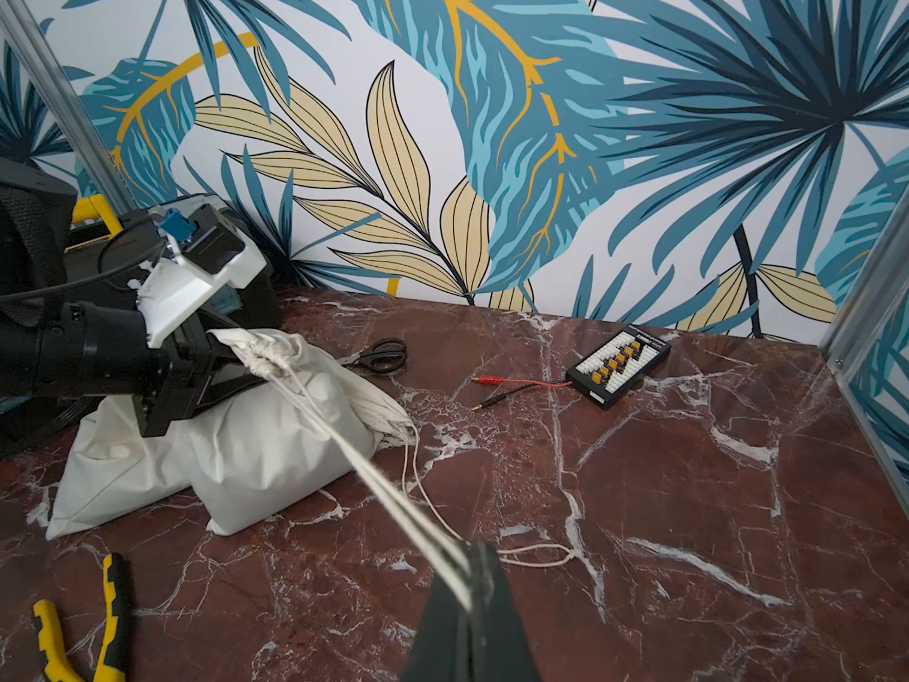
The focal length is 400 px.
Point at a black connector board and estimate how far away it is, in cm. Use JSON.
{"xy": [618, 363], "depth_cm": 54.6}
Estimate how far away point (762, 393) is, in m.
0.516
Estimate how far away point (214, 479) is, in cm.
36.1
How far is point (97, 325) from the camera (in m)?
0.264
